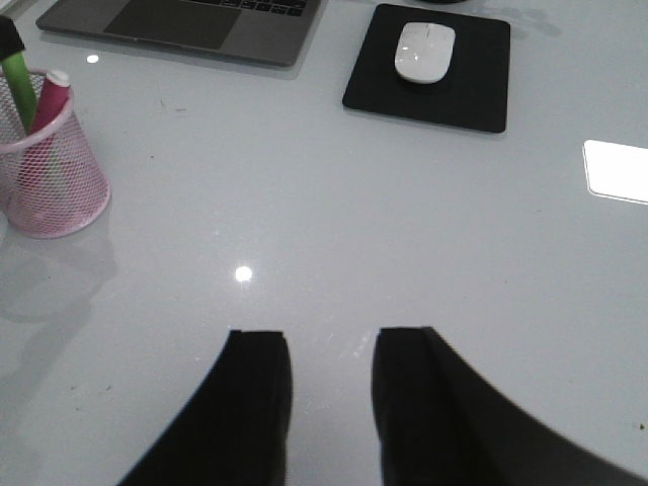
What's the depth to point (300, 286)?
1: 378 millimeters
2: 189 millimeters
1

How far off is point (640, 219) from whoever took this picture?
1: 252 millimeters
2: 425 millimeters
2

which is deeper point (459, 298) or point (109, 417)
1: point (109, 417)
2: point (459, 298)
2

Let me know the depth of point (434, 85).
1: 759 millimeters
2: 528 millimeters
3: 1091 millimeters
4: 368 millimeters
2

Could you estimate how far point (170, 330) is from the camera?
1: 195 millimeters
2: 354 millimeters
2

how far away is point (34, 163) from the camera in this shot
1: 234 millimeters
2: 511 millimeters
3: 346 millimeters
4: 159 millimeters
3

